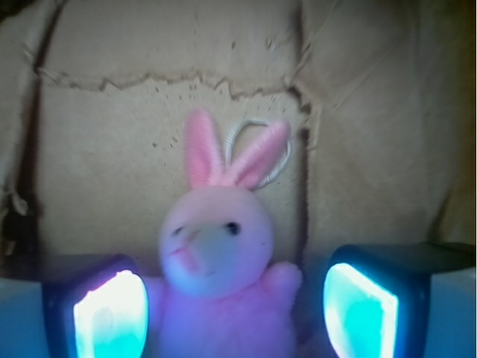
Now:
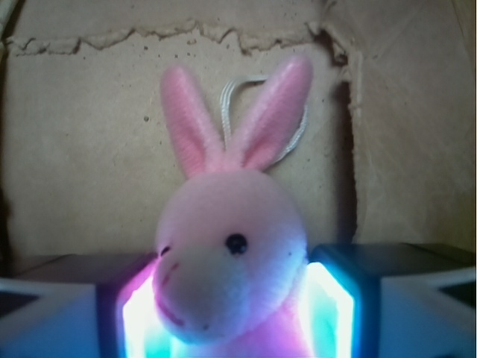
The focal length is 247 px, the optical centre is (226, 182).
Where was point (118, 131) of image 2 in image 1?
[132, 154]
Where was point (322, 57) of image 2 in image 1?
[293, 104]
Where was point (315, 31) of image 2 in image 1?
[288, 85]
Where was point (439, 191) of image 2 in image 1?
[379, 213]
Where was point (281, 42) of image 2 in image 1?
[262, 90]
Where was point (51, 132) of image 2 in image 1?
[79, 151]
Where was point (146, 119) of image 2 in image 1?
[154, 145]
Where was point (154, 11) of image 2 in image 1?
[165, 61]
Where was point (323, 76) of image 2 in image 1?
[293, 118]
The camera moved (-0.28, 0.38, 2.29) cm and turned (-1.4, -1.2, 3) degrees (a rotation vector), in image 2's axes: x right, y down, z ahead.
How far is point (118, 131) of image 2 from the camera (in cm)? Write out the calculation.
Same point in image 1: (132, 154)
Lens distortion: small
Corrected for the turn = (132, 154) rotated by (1.4, 1.2, -3) degrees = (136, 153)
Parallax in y = 153 - 131 = 22 px
Pixels from centre = 153 - 182 = -29 px
Depth = (focal length * move down - pixels from centre * move ahead) / parallax = (247 * 0.38 - (-29) * 2.29) / 22 = (93.86 - (-66.41)) / 22 = 160.27 / 22 = 7.3 cm
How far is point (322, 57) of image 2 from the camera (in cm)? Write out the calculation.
Same point in image 1: (293, 104)
Lens distortion: small
Corrected for the turn = (293, 104) rotated by (1.4, 1.2, -3) degrees = (295, 93)
Parallax in y = 93 - 57 = 36 px
Pixels from centre = 93 - 182 = -89 px
Depth = (focal length * move down - pixels from centre * move ahead) / parallax = (247 * 0.38 - (-89) * 2.29) / 36 = (93.86 - (-203.81)) / 36 = 297.67 / 36 = 8.3 cm
